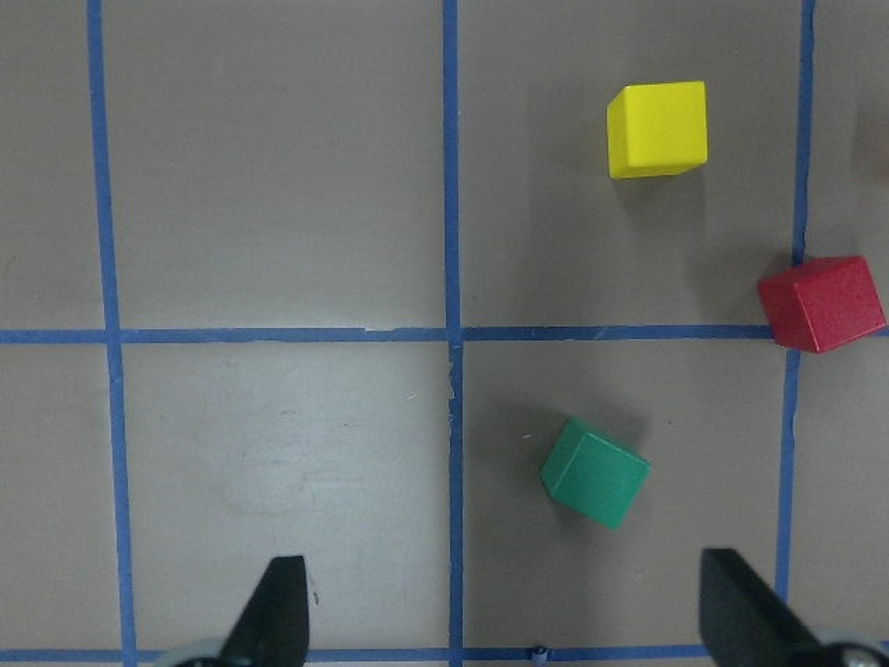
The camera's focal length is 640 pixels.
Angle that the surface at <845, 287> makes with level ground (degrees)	1
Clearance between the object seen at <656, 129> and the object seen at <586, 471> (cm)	16.1
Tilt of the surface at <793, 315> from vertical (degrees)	2
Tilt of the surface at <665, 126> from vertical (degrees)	89
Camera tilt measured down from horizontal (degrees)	85
